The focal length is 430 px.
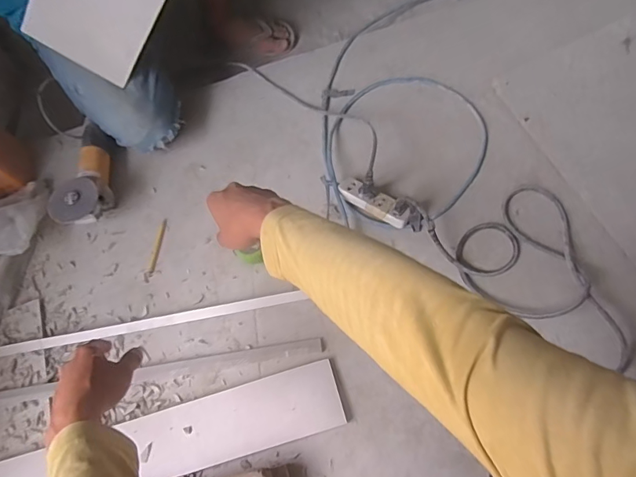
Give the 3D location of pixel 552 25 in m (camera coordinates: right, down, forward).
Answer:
(0.486, -0.433, 0.922)

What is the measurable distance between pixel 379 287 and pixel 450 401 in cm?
9.5

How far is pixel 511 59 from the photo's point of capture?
907 mm

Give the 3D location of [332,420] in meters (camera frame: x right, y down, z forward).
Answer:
(0.023, 0.286, 0.646)

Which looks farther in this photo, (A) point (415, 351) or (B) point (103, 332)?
(B) point (103, 332)

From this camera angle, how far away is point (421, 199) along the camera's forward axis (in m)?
0.794

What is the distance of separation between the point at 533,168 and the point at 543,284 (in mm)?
224

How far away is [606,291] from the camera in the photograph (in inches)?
26.67

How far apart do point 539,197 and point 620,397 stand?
0.623 m

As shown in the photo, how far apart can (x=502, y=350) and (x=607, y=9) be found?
95.6 centimetres

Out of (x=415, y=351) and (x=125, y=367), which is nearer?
(x=415, y=351)

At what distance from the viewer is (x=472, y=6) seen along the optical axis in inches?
40.06

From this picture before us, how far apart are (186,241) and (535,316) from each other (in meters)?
0.629

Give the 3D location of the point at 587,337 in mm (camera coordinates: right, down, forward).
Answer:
(419, 155, 644)

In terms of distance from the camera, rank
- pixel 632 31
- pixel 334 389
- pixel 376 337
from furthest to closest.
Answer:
1. pixel 632 31
2. pixel 334 389
3. pixel 376 337

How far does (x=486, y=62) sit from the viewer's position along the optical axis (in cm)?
92.4

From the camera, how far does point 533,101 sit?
2.761 feet

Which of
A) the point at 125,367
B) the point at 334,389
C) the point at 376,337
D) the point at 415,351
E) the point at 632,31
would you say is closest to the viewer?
the point at 415,351

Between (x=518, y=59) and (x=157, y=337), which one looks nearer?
(x=157, y=337)

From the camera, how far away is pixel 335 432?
2.102 ft

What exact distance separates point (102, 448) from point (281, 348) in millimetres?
365

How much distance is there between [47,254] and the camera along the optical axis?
34.44 inches

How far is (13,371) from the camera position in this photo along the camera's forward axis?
2.493ft
